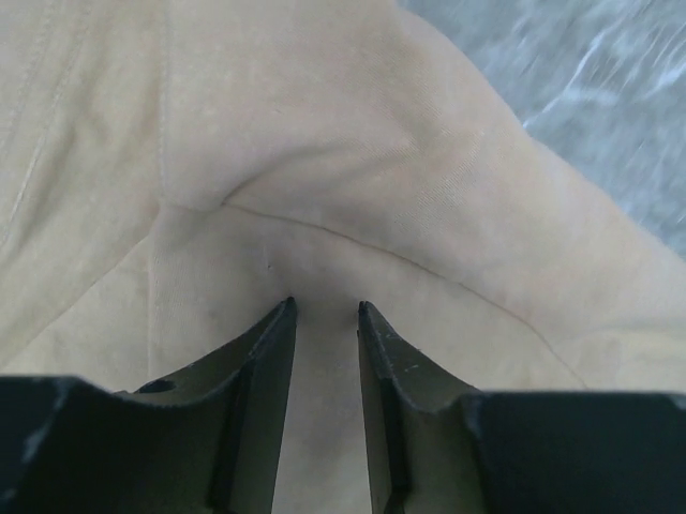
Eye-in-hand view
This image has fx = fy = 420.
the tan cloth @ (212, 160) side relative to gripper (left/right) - left
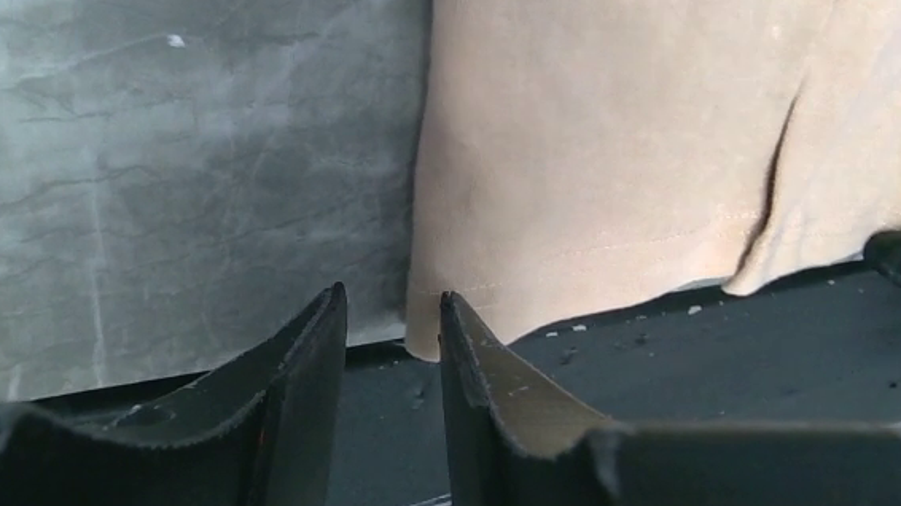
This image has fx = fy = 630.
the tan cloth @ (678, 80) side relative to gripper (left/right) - right
